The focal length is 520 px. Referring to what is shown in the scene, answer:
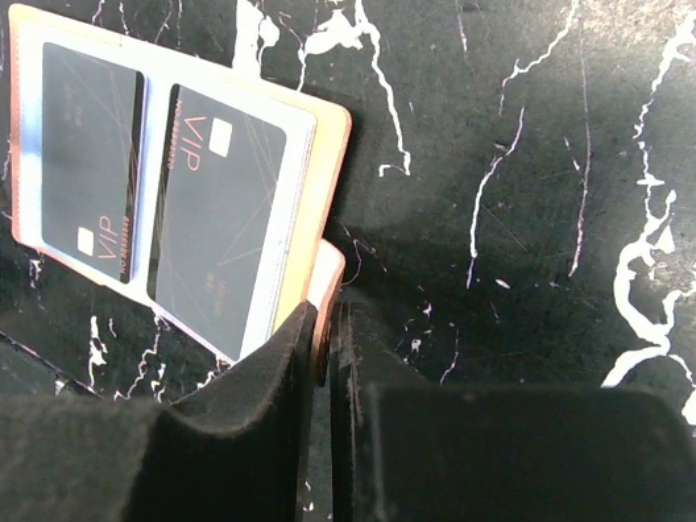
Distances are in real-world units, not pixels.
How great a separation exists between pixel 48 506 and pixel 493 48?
0.139m

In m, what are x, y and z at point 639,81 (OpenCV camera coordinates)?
(0.071, -0.044, 0.123)

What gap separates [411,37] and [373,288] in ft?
0.255

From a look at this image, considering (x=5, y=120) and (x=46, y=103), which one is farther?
(x=5, y=120)

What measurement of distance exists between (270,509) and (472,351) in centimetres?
10.8

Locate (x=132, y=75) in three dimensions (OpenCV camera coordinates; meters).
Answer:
(-0.076, -0.066, 0.182)

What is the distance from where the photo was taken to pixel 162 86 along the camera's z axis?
0.176 metres

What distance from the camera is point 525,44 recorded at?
132 millimetres

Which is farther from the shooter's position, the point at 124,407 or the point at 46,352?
the point at 46,352

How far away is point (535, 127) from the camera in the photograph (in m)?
0.137

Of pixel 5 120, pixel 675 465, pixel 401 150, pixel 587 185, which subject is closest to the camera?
pixel 675 465

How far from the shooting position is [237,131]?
0.541 ft

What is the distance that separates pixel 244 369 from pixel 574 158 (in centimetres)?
9.9

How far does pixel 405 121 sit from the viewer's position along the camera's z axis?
15.2 cm

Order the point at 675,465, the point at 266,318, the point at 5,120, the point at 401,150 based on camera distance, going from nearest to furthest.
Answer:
the point at 675,465
the point at 401,150
the point at 266,318
the point at 5,120

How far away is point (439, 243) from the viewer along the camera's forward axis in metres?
0.158

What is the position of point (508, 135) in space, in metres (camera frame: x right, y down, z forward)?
(0.044, -0.034, 0.140)

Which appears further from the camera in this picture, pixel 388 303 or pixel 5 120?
pixel 5 120

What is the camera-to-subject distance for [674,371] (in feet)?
0.452

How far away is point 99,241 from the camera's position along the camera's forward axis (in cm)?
21.3

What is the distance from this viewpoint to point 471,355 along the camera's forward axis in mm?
163

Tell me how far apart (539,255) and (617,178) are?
0.028 metres

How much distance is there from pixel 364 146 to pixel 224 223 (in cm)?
5.4
